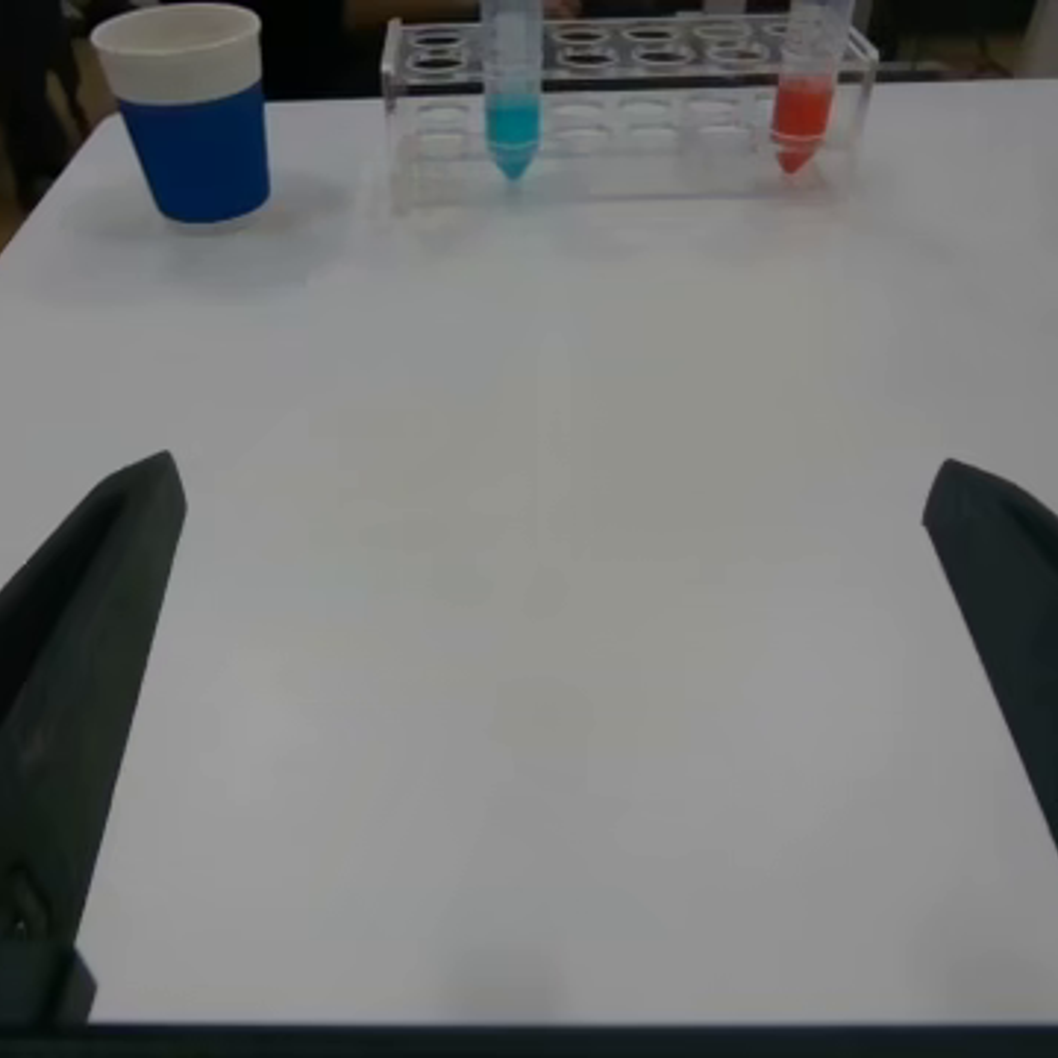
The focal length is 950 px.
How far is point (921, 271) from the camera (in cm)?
43.9
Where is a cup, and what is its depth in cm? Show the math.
Location: (180, 54)
Opposite edges: (123, 119), (264, 111)
Apparent size = sqrt((264 - 123)^2 + (119 - 111)^2) = 141 px
Physical size: about 6.5 cm
Distance = focal length * physical size / apparent size = 950 * 6.5 / 141 = 43.8 cm
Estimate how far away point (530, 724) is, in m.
0.26
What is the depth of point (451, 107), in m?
0.56
